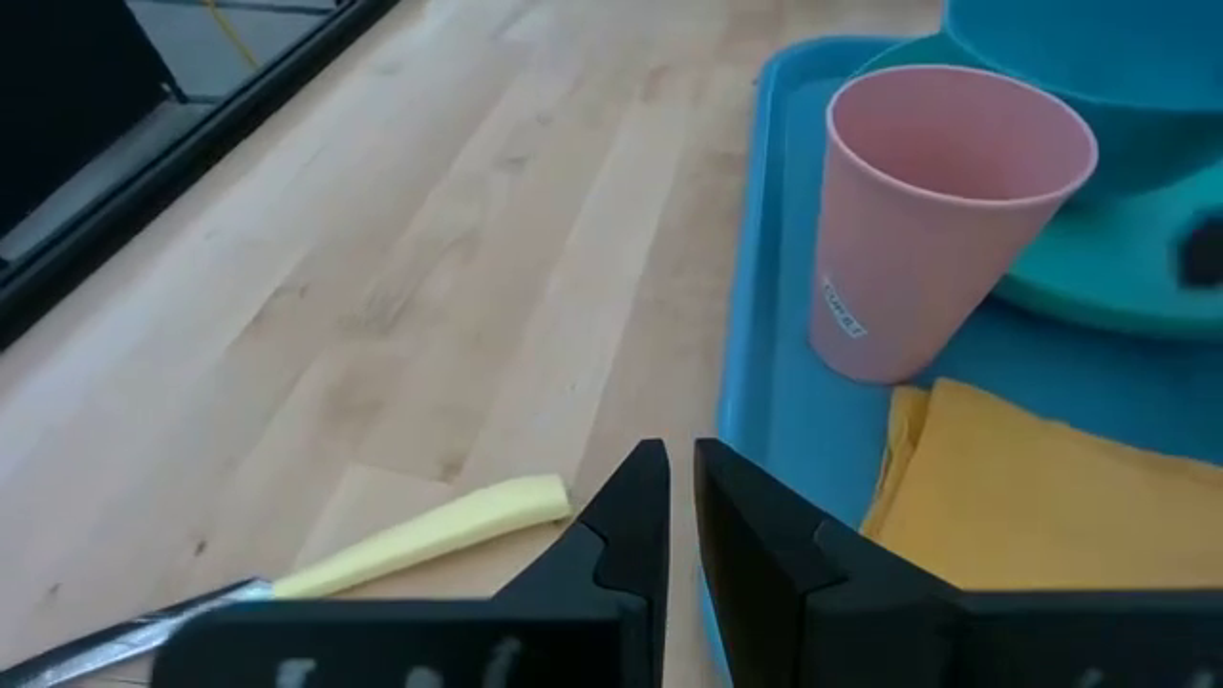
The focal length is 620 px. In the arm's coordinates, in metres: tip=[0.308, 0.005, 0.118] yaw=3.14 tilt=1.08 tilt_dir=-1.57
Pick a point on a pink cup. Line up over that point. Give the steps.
Pink cup: pixel (939, 218)
Going straight down, the gripper lands at: (651, 662)
Offset right in the image: about 0.091 m
Offset up in the image: about 0.100 m
Image right, in the arm's axes = (cos(yaw), sin(yaw)) = (cos(3.14), sin(3.14)) = (-1.000, 0.002)
Image up, in the arm's axes = (-sin(yaw), cos(yaw)) = (-0.002, -1.000)
Move = offset right * image right + offset up * image up = 0.091 * (-1.000, 0.002) + 0.100 * (-0.002, -1.000) = (-0.091, -0.100) m
Goal = tip + move = (0.308, 0.005) + (-0.091, -0.100) = (0.217, -0.095) m
Length of the move = sqrt((-0.091)^2 + (-0.100)^2) = 0.135 m
Lined up before the move (within 0.02 m)? 0.135 >= 0.02, so no
